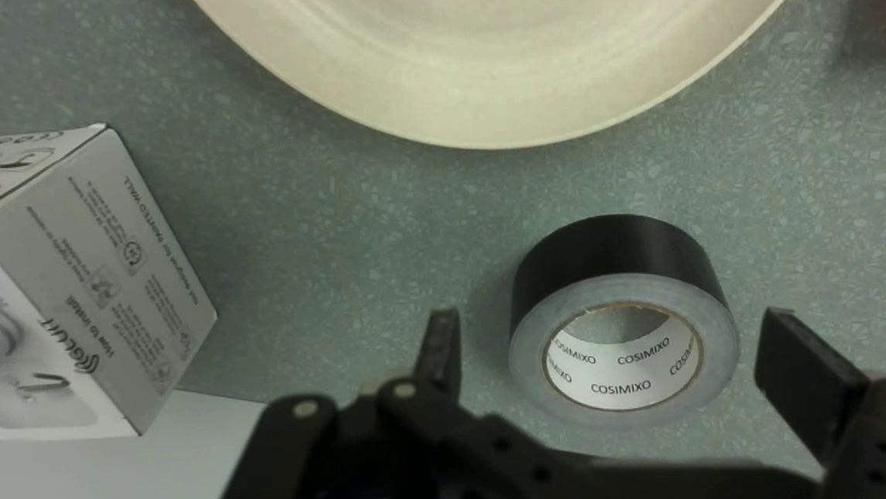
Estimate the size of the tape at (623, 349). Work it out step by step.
True size ≈ 10.8 cm
Opposite edges: (510, 321), (733, 321)
Size in pixels = 733 - 510 = 223 px
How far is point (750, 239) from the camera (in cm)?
30.0
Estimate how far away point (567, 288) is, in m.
0.26
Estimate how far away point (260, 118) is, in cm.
27.4
